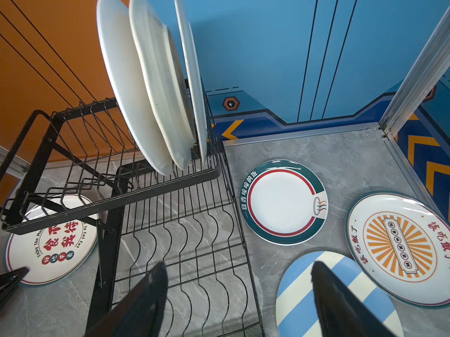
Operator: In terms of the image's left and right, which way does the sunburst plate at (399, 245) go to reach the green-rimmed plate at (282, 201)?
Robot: Left
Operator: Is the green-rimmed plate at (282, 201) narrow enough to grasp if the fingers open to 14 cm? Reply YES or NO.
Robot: NO
